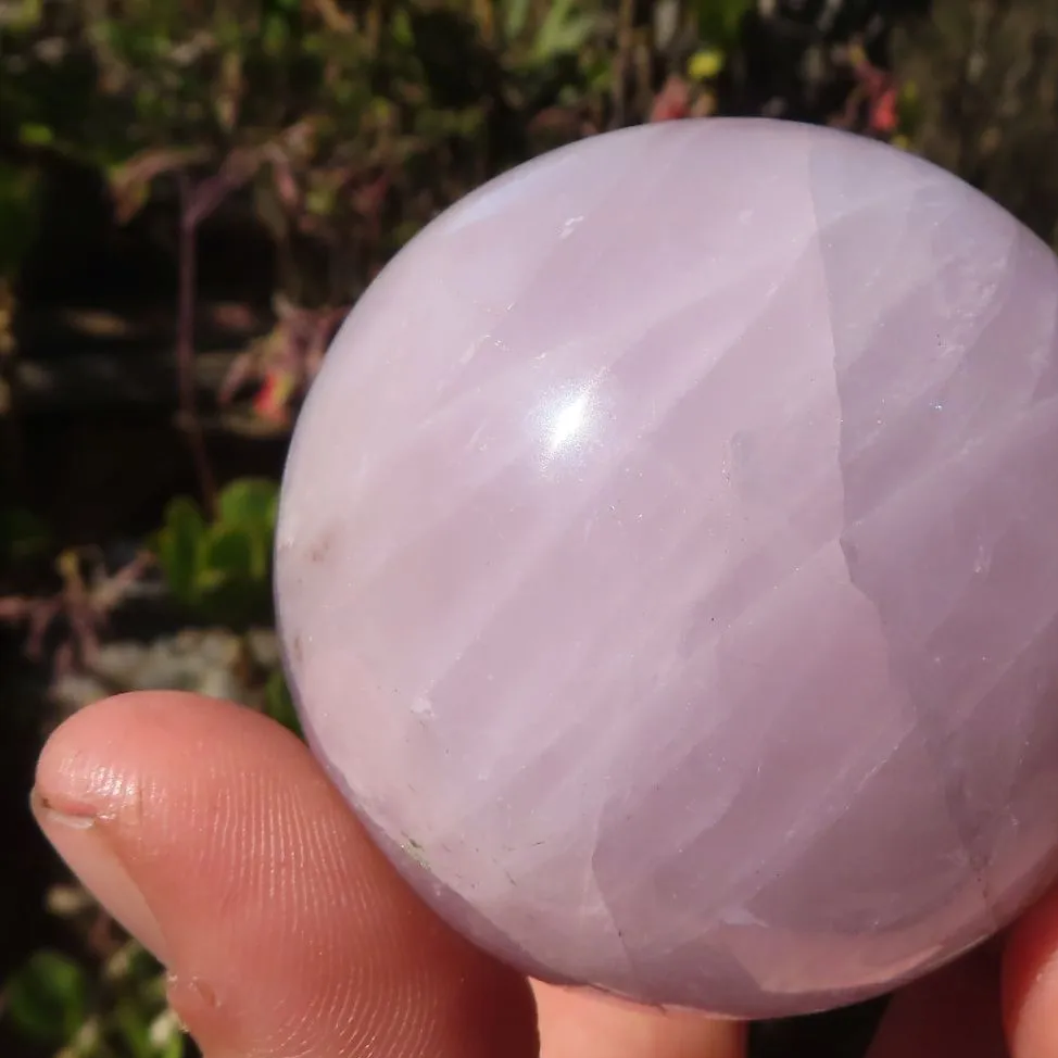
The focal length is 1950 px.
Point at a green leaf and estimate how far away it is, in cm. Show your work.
Position in the image: (181, 549)
Endpoints: (181, 499), (183, 601)
Apparent size = √((183 - 181)² + (601 - 499)²) = 102 px
Physical size ≈ 2.2 cm
Depth = focal length × physical size / apparent size = 1950 × 2.2 / 102 = 42.1 cm
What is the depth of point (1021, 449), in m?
0.303
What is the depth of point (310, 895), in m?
0.323
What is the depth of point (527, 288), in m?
0.308
